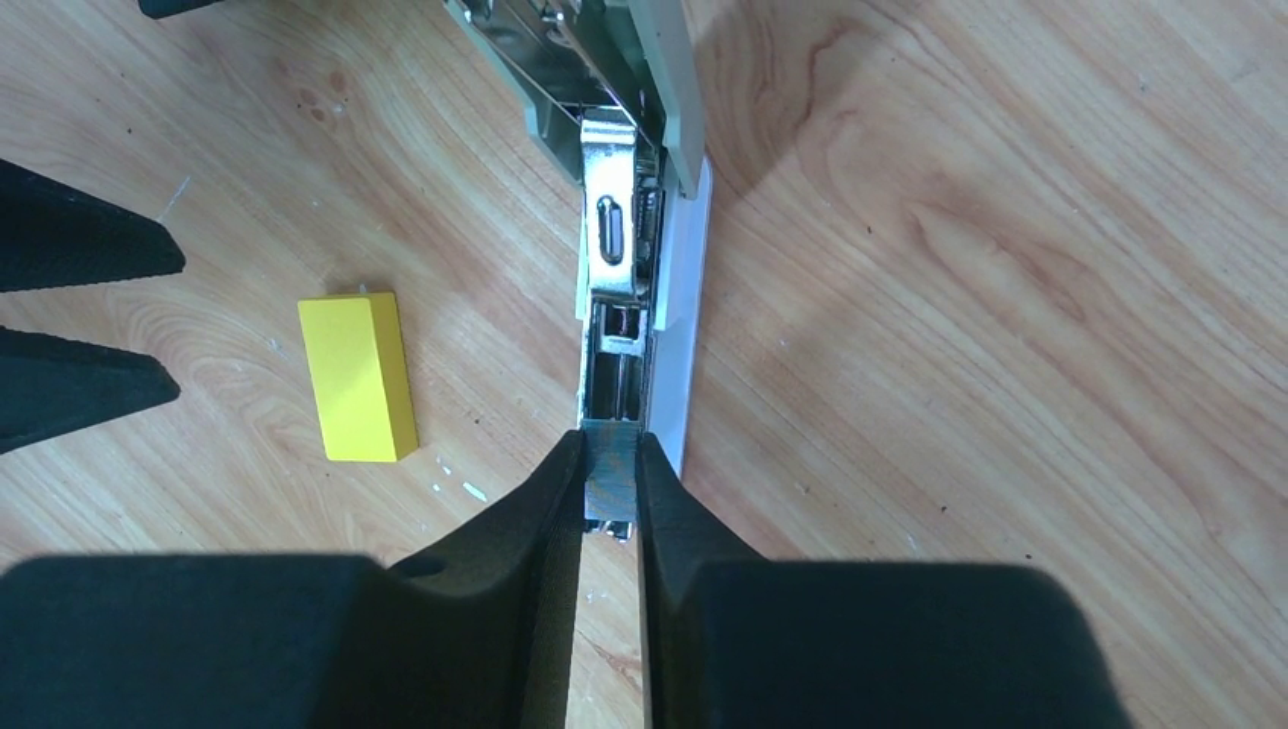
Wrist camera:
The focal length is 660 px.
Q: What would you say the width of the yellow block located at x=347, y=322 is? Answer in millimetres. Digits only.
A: 28
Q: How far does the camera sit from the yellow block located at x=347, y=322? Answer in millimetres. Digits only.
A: 186
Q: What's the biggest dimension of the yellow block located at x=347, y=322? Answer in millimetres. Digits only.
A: 50
